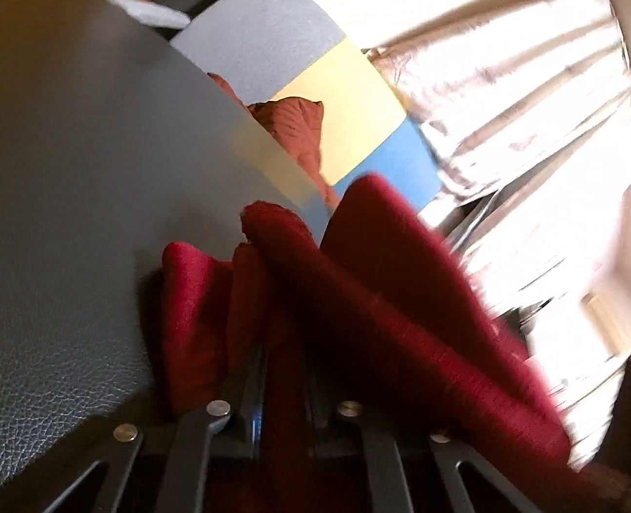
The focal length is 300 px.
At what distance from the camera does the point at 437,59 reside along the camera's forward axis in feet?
3.148

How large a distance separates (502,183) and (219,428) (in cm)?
168.3

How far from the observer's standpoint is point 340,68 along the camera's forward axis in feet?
2.864

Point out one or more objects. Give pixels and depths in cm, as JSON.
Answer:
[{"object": "dark table", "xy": [34, 171], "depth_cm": 8.3}]

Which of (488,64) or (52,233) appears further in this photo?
(488,64)

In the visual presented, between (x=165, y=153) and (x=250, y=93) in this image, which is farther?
(x=250, y=93)

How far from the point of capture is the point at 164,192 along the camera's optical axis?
0.159 meters

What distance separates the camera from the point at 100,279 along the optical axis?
95 millimetres

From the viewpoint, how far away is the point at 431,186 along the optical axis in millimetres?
1230

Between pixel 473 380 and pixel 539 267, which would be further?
pixel 539 267

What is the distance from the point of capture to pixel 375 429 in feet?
0.240

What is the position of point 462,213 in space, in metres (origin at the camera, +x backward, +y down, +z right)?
(-1.584, -0.250, 0.851)

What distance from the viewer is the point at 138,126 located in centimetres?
16.8

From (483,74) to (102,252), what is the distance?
55.80 inches

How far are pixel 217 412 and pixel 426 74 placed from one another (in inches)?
51.07

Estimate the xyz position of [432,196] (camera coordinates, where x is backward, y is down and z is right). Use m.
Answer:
(-1.253, -0.266, 0.520)

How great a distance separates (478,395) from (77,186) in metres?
0.177

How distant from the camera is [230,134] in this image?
0.994 feet
